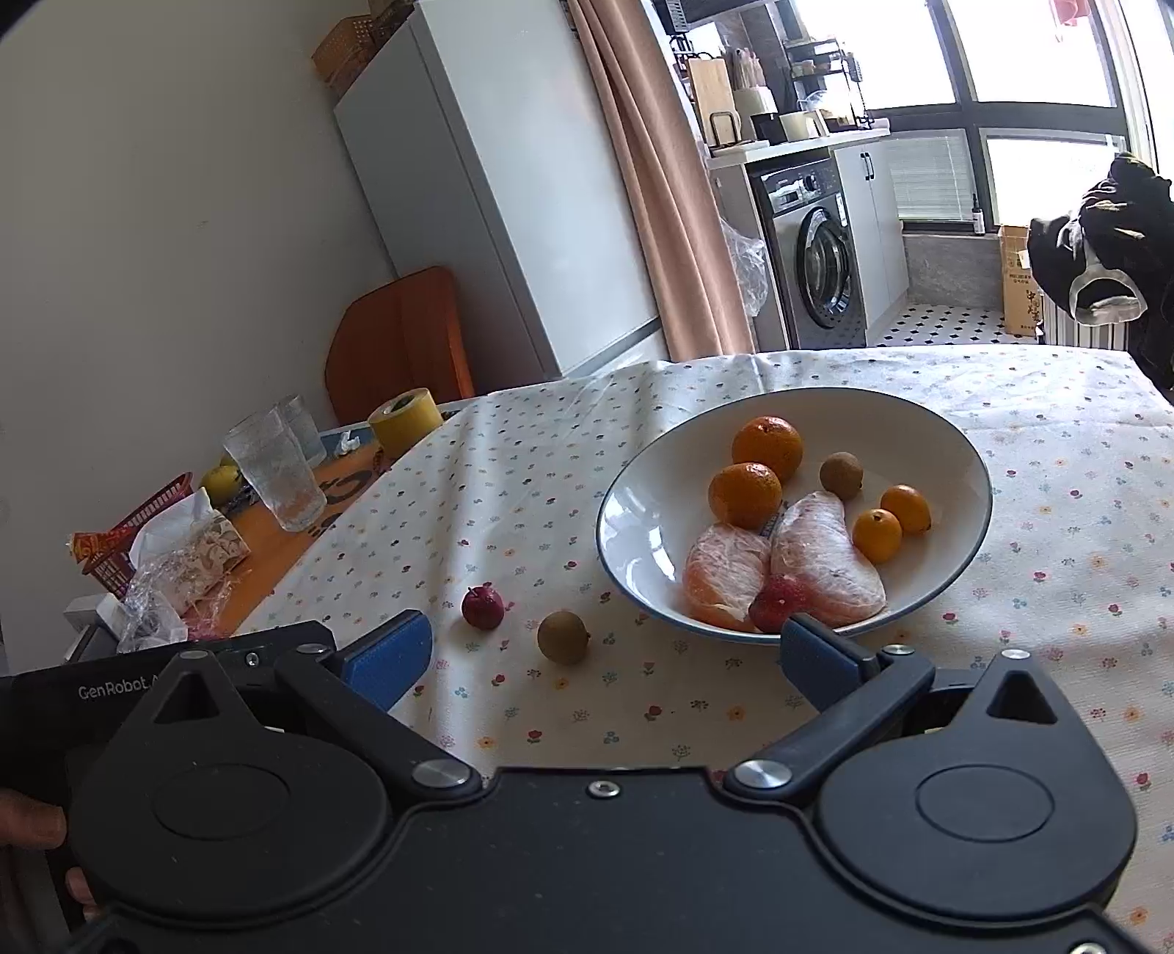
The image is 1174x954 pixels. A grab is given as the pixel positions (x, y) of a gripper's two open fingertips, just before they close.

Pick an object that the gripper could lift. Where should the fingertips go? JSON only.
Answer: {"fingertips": [[567, 605], [576, 692]]}

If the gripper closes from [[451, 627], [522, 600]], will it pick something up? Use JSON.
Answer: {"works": true}

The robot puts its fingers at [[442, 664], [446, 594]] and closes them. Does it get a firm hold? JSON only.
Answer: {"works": false, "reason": "misses"}

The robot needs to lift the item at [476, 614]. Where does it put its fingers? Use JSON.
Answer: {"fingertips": [[454, 634], [519, 594]]}

